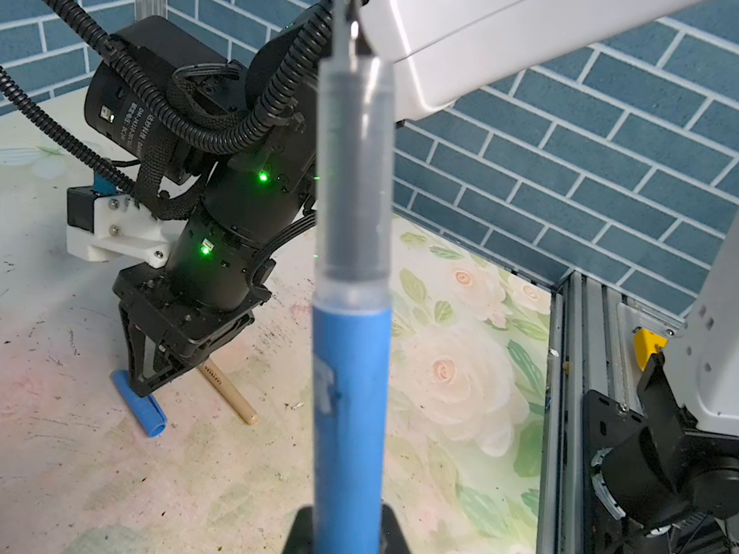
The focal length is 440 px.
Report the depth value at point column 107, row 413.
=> 12.6 inches.
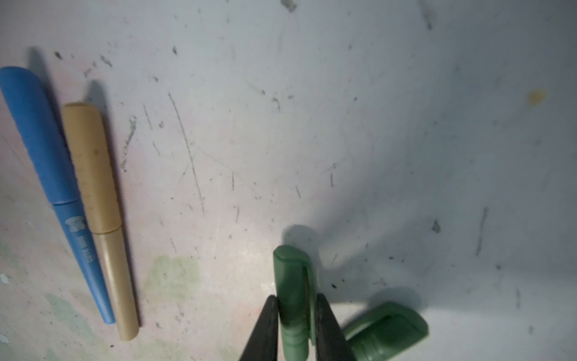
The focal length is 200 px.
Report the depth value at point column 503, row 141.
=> 2.6 inches.
